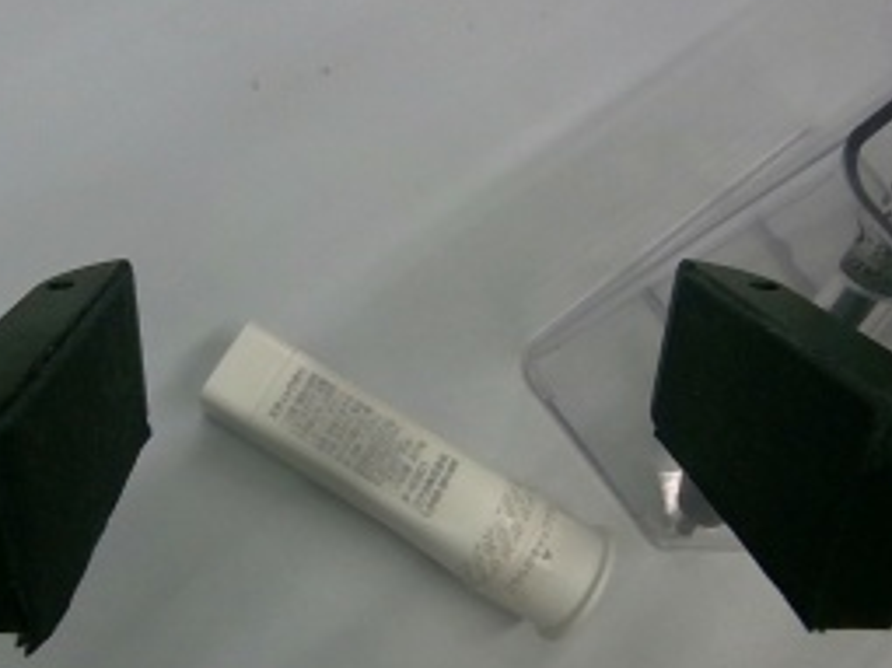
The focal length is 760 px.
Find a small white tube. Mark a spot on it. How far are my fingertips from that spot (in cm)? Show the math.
Where the fingertips would meet: pixel (418, 386), depth ≈ 11.2 cm
Small white tube: pixel (491, 529), depth ≈ 15.0 cm
Ahead = object depth - fingertip depth = 15.0 - 11.2 = 3.8 cm
Right of the fingertips ≈ 1.8 cm
Down from the fingertips ≈ 3.1 cm
Distance = √(ahead² + right² + down²) = √(3.8² + 1.8² + 3.1²) = 5.2 cm
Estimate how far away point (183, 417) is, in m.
0.168
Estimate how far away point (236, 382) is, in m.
0.152
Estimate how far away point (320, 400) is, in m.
0.153
